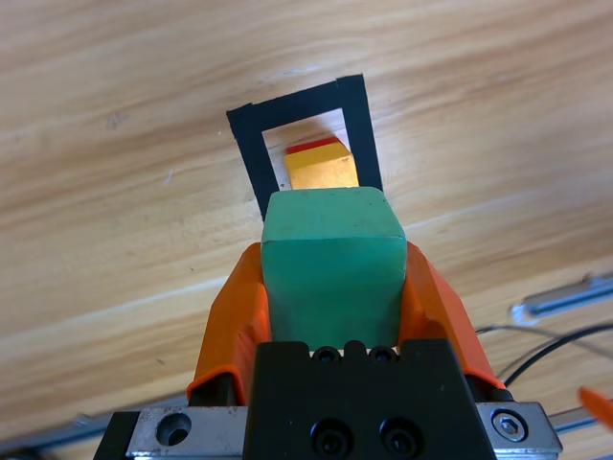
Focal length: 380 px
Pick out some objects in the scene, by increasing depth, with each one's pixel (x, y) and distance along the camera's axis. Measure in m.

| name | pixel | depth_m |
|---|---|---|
| yellow block | [329, 165] | 0.215 |
| red block | [296, 149] | 0.289 |

